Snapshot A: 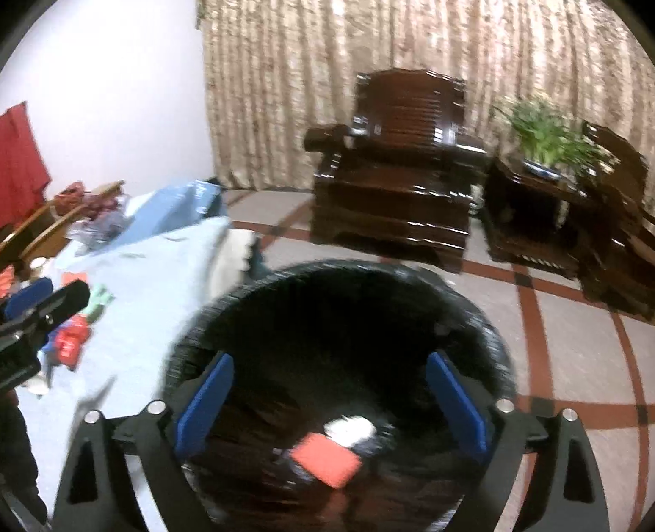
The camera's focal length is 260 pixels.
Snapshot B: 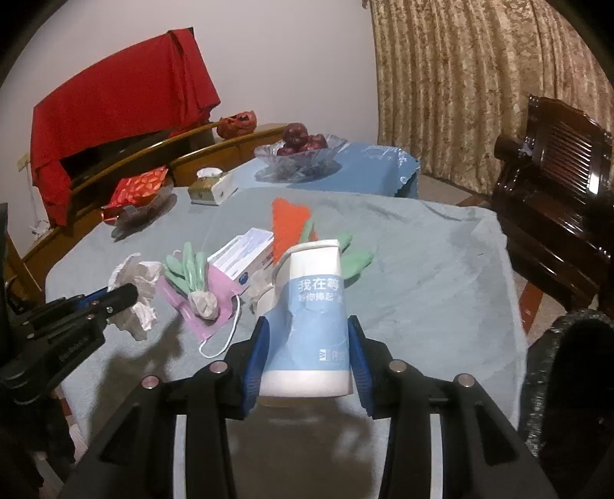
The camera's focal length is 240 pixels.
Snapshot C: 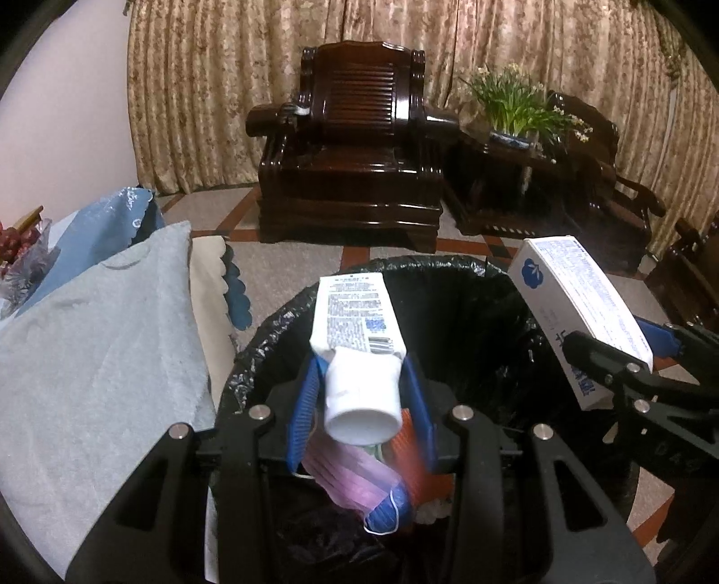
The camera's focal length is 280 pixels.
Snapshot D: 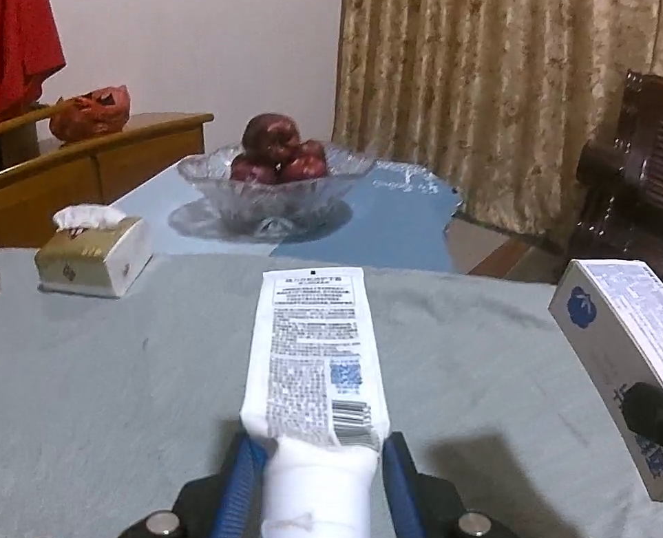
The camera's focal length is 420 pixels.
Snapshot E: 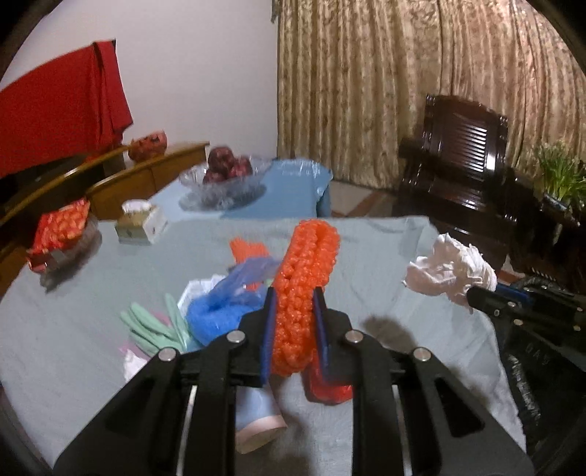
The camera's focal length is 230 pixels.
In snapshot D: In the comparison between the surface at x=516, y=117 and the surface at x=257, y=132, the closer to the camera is the surface at x=257, y=132.
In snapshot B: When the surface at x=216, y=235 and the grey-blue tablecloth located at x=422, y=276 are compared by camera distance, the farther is the surface at x=216, y=235.
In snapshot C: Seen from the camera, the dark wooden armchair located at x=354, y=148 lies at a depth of 1.31 metres.
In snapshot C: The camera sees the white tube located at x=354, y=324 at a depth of 0.14 metres.
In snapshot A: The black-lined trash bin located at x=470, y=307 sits 0.26 metres from the camera.
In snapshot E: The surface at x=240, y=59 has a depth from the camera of 1.58 metres.
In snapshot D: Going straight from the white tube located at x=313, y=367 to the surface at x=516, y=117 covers 2.13 metres.
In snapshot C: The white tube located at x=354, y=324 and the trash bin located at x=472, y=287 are 0.18 metres apart.
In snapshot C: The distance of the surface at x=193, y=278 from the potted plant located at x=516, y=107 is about 1.51 metres.
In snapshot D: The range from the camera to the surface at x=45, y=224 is 0.96 metres.
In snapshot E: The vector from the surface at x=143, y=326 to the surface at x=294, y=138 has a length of 2.45 metres.
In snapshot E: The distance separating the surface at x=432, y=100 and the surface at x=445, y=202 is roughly 0.91 metres.
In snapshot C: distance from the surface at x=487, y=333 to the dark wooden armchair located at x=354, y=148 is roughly 1.32 metres
